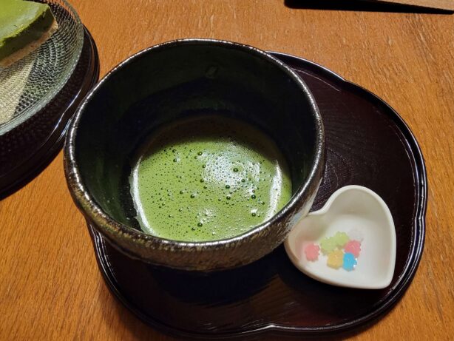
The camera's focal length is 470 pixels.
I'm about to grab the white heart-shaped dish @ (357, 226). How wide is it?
I'd estimate 5.7 centimetres.
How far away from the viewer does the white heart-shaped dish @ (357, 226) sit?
The camera is 24.5 centimetres from the white heart-shaped dish @ (357, 226).
